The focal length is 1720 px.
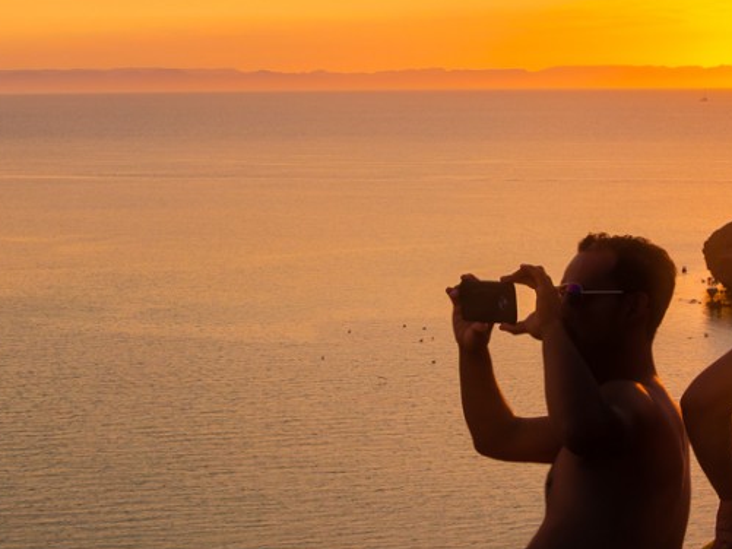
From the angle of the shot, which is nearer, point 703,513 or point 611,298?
point 611,298

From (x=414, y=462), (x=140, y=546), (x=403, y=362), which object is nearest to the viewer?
(x=140, y=546)

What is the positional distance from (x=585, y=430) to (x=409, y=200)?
7394 cm

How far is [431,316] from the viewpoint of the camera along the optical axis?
123 feet

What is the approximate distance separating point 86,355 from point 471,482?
11.5 metres

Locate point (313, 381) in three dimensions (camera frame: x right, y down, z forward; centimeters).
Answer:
(-87, 177, 2827)

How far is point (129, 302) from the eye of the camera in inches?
1530

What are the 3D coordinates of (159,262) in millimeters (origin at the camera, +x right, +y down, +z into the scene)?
(-5883, -353, 49051)

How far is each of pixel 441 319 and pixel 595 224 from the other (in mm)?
31838

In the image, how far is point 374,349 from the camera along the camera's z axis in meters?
32.3

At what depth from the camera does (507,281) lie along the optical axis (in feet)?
21.3

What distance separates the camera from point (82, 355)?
99.8 feet

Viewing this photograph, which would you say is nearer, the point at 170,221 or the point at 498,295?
the point at 498,295

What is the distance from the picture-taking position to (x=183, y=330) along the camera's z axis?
113 ft

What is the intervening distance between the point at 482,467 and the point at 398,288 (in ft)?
70.3

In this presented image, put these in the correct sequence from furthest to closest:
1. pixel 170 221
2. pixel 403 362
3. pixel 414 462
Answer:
pixel 170 221, pixel 403 362, pixel 414 462

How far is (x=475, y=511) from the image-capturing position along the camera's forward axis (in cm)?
1929

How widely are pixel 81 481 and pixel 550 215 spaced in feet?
176

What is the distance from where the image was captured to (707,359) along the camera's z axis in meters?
32.2

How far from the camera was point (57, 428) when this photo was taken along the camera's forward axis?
23.4 metres

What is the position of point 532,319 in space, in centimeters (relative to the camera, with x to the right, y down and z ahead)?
(59, 16, 615)

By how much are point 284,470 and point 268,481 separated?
0.66 metres

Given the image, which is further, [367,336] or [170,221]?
[170,221]
